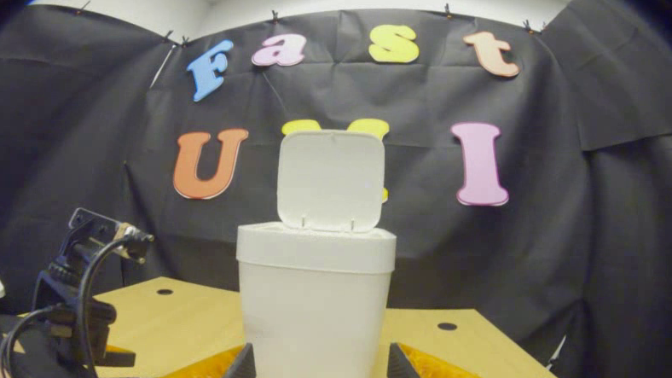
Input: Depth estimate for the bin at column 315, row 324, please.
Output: approximately 11.4 in
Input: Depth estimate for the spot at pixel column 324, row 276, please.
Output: approximately 11.5 in
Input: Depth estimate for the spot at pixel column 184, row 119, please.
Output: approximately 39.2 in
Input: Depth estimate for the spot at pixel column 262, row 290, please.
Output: approximately 11.7 in
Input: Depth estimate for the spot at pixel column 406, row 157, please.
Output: approximately 32.4 in
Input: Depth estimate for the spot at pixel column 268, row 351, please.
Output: approximately 11.6 in
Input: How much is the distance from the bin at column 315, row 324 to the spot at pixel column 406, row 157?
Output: approximately 25.8 in
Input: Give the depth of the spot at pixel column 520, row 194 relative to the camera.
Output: approximately 28.0 in
